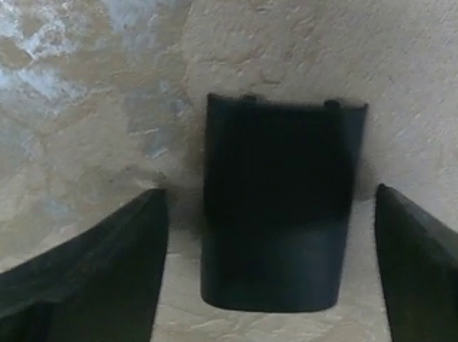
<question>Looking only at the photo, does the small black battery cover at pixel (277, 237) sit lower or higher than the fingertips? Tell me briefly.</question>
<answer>In the photo, the small black battery cover at pixel (277, 237) appears lower than the fingertips.</answer>
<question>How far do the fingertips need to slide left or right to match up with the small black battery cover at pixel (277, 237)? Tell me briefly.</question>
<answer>That's 0.1 inches right.</answer>
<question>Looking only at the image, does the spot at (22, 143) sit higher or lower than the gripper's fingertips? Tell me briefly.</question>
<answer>In the image, the spot at (22, 143) appears higher than the gripper's fingertips.</answer>
